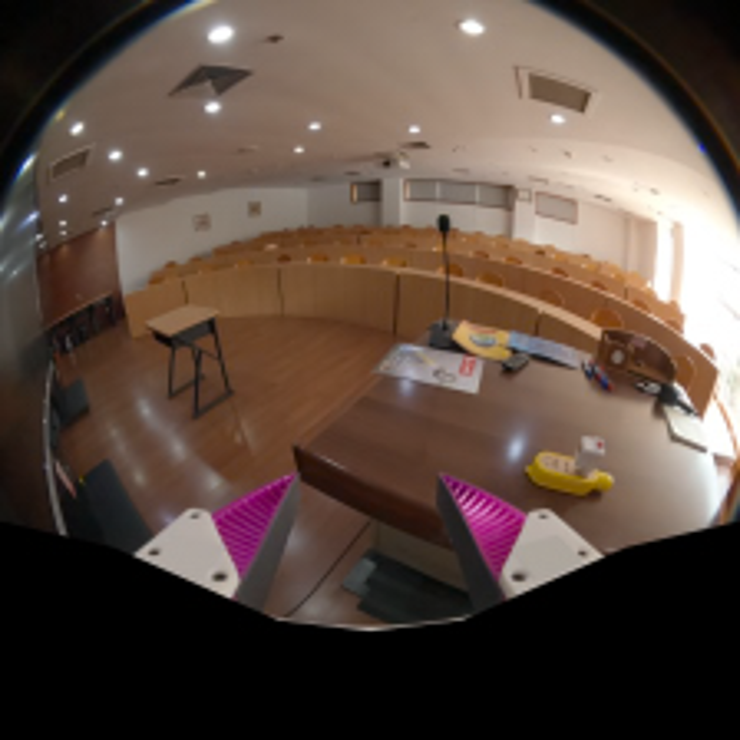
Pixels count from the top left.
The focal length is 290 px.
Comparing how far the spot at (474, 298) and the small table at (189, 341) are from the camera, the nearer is the small table at (189, 341).
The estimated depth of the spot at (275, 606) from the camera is 3 ft.
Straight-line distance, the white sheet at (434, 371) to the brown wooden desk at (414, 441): 1 ft.
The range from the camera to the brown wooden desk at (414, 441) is 2 ft.
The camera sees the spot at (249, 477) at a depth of 5 ft.
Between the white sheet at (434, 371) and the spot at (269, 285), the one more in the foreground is the white sheet at (434, 371).
